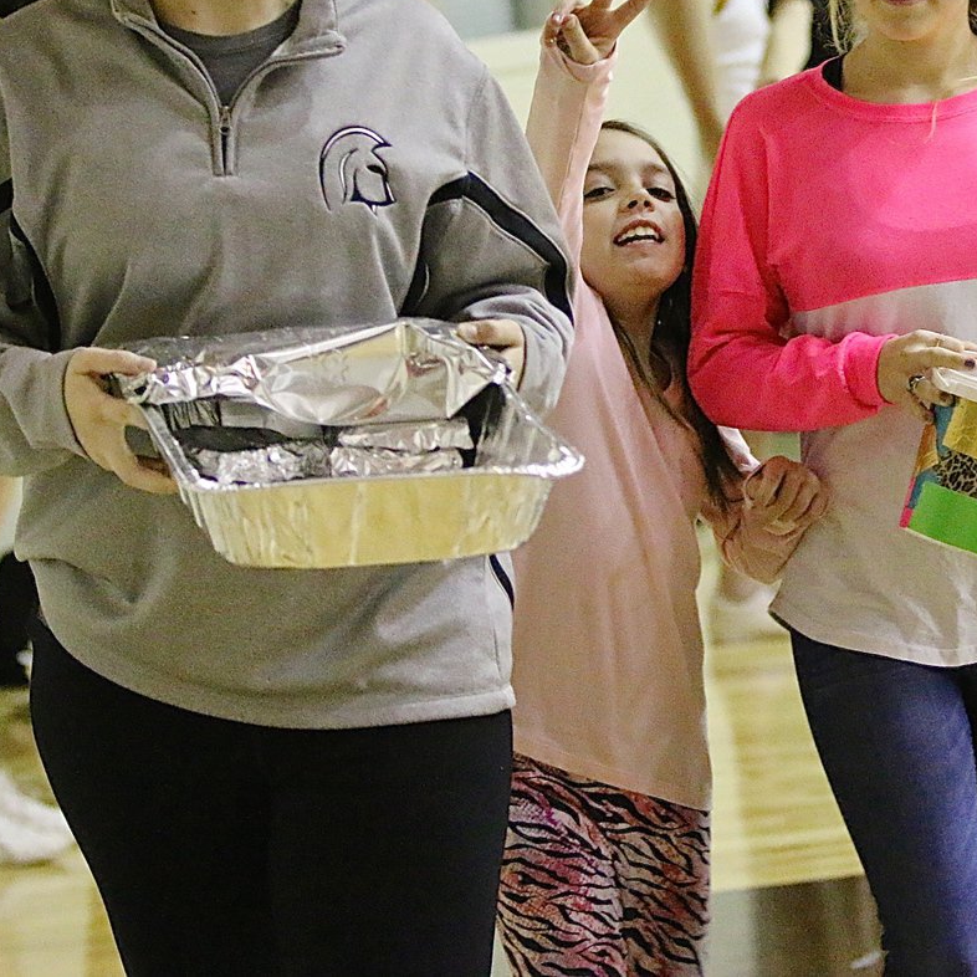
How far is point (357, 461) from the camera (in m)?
5.186
